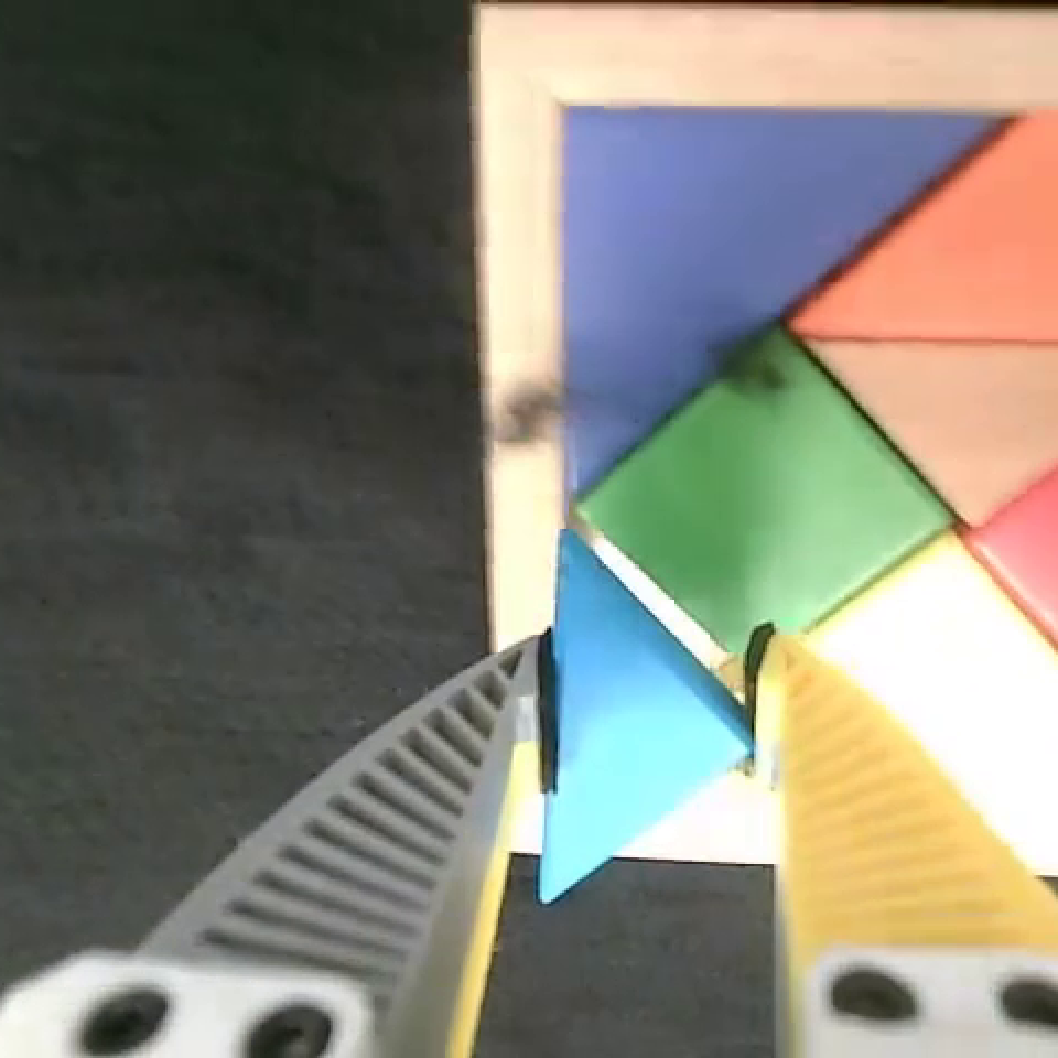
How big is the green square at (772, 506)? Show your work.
True span ≈ 3.5 cm
Opposite edges: (673, 598), (869, 417)
Span in pixels = √((869 − 673)² + (598 − 417)²) = 267 px
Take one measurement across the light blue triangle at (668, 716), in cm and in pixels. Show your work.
True span ≈ 2.4 cm
Opposite edges: (541, 716), (743, 716)
Span in pixels = 743 − 541 = 202 px
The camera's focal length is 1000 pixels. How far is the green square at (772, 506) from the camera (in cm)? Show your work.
Distance = focal length × true span ÷ span in pixels = 1000 × 3.5 ÷ 267 = 13.1 cm
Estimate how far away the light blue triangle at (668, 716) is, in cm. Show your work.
Distance = focal length × true span ÷ span in pixels = 1000 × 2.4 ÷ 202 = 11.9 cm
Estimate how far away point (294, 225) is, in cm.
12.3
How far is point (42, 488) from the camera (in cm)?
14.0
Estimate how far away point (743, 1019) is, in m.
0.18
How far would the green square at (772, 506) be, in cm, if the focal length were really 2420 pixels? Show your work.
Distance = focal length × true span ÷ span in pixels = 2420 × 3.5 ÷ 267 = 31.7 cm
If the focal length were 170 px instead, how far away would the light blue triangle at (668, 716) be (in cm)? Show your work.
Distance = focal length × true span ÷ span in pixels = 170 × 2.4 ÷ 202 = 2.0 cm
